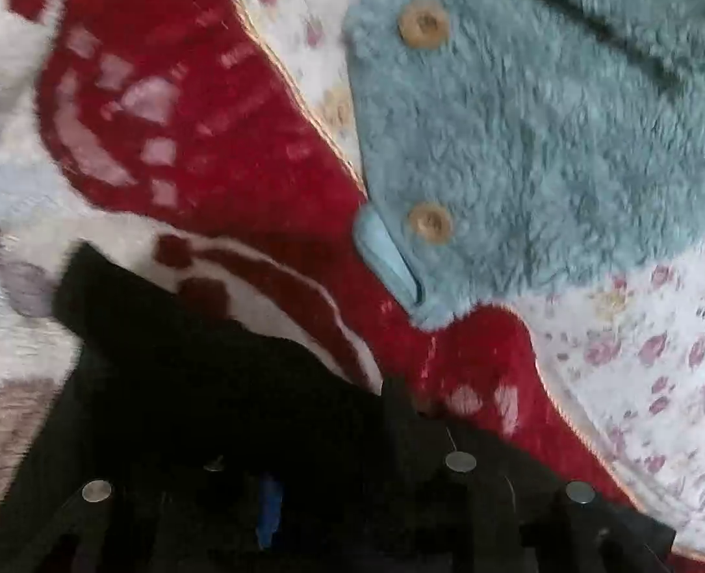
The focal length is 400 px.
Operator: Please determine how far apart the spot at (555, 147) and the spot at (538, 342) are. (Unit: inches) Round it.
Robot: roughly 6 inches
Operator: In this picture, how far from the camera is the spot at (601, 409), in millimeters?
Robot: roughly 283 millimeters
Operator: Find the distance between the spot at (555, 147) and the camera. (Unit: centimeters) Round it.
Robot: roughly 19 centimeters
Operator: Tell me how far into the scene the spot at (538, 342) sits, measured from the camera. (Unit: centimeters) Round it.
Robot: roughly 27 centimeters
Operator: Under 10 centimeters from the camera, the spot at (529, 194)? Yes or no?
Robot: no
